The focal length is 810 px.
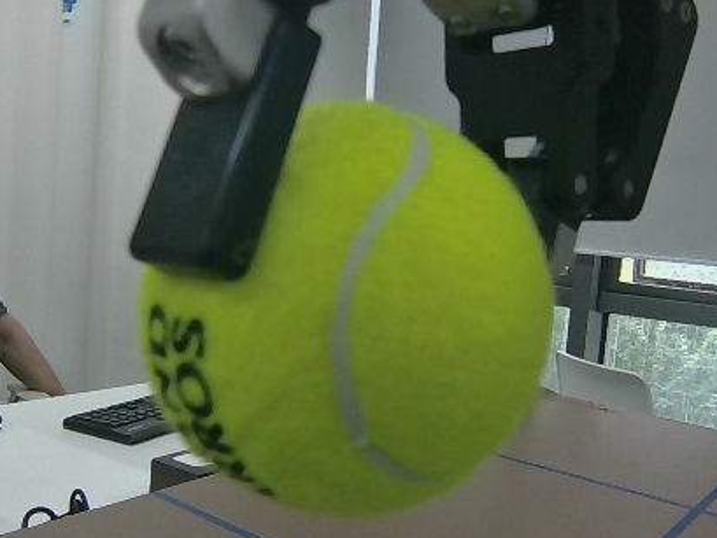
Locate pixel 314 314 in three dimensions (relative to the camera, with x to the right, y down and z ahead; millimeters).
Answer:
(-8, 9, 156)

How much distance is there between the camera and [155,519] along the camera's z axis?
0.711 metres

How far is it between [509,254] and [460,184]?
0.018 m

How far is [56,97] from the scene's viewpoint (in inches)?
99.60

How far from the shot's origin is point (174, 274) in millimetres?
159

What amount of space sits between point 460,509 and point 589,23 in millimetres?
654

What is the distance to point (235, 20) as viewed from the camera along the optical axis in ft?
0.480

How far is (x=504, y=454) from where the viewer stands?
990mm

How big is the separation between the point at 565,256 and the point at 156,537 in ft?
1.772

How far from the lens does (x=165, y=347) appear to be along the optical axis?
16.7cm

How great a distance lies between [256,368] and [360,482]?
36 millimetres

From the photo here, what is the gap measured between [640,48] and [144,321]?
174mm

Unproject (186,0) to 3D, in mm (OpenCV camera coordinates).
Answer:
(-30, -46, 142)

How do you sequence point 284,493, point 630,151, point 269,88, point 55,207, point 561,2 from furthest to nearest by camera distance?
point 55,207 → point 630,151 → point 561,2 → point 284,493 → point 269,88

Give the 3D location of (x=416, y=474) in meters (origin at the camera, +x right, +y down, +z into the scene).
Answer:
(0.012, 0.044, 0.175)

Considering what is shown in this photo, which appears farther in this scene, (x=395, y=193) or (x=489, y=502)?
(x=489, y=502)

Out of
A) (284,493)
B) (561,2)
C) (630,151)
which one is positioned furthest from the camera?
(630,151)

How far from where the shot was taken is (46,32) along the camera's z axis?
2.555m

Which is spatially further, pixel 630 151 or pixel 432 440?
pixel 630 151

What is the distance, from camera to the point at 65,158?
251.6 centimetres

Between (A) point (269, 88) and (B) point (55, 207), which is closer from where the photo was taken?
(A) point (269, 88)

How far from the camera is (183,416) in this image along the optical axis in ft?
0.558

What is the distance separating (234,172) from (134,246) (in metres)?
0.028
